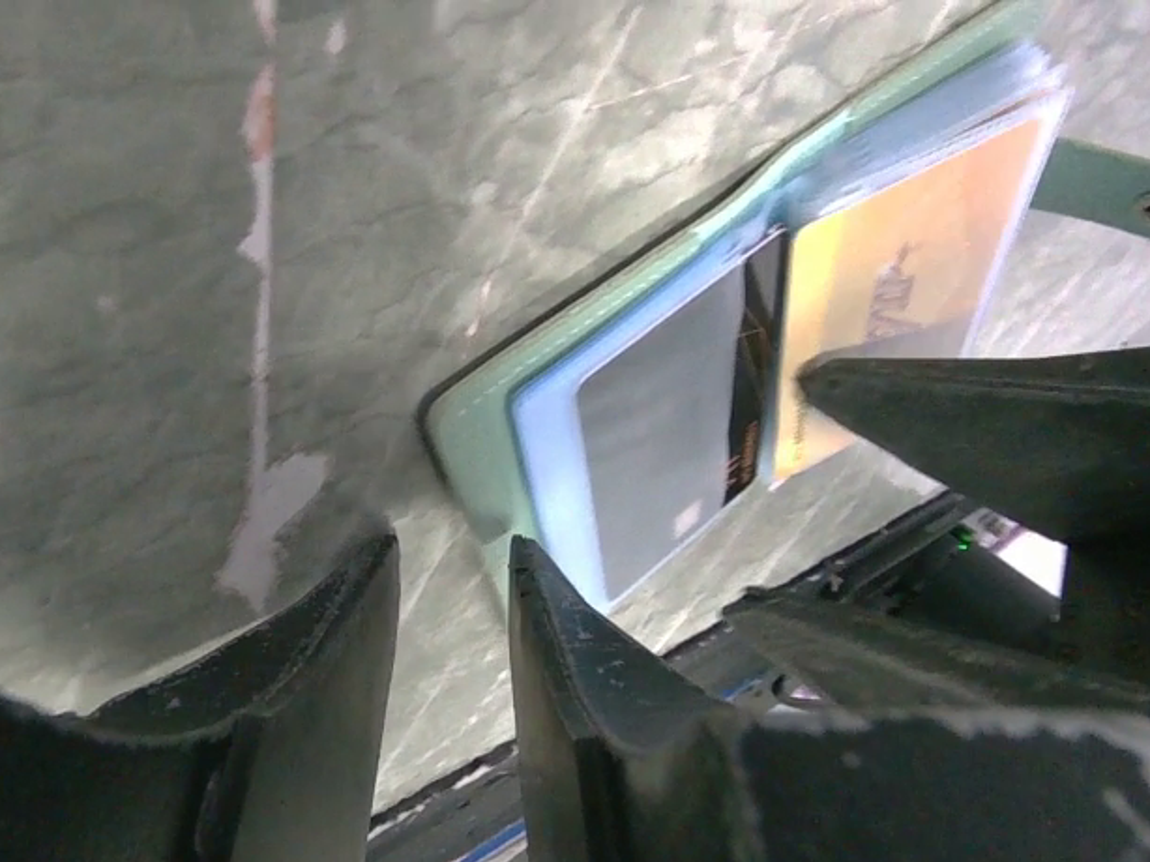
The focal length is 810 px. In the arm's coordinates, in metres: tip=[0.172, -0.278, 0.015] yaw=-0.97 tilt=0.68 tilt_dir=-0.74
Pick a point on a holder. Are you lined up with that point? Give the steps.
Holder: pixel (476, 441)
Going straight down, the gripper lands at: (424, 525)
Gap right in the picture ≈ 0.008 m
Gap up in the picture ≈ 0.020 m
Picture right, in the arm's axes = (cos(yaw), sin(yaw)) = (cos(-0.97), sin(-0.97)) = (0.565, -0.825)
Picture up, in the arm's axes = (-sin(yaw), cos(yaw)) = (0.825, 0.565)
Move = gap right * picture right + gap up * picture up = 0.008 * (0.565, -0.825) + 0.020 * (0.825, 0.565) = (0.021, 0.005) m
New position = tip + move = (0.172, -0.278) + (0.021, 0.005) = (0.193, -0.273) m
Length of the move = sqrt(0.021^2 + 0.005^2) = 0.022 m
Lined up (within 0.02 m)? 0.022 >= 0.02, so no
